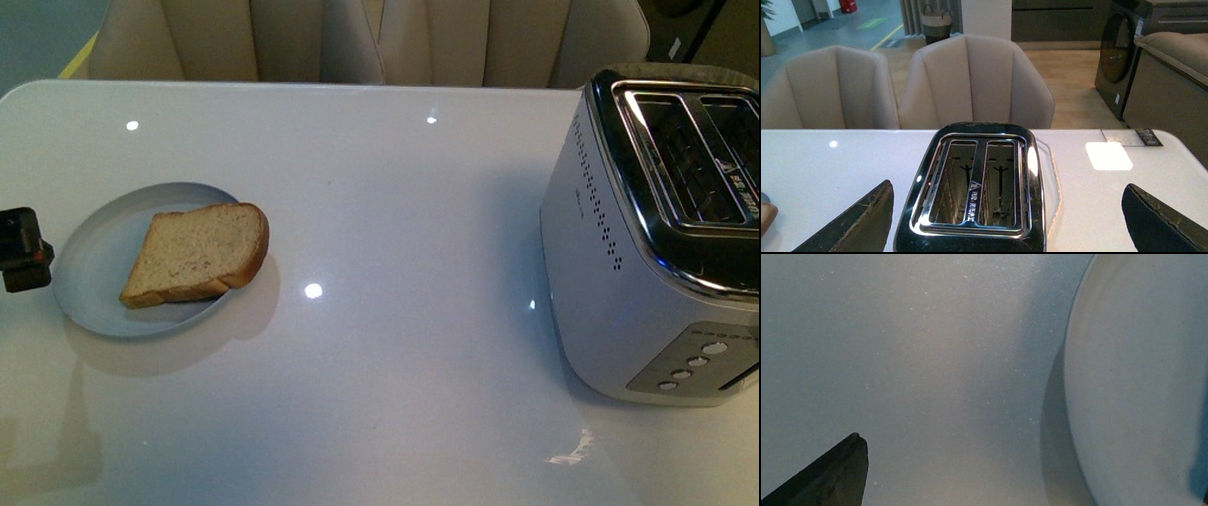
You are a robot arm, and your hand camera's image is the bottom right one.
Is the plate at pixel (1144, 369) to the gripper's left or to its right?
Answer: right
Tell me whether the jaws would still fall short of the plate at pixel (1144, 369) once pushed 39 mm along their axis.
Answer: yes
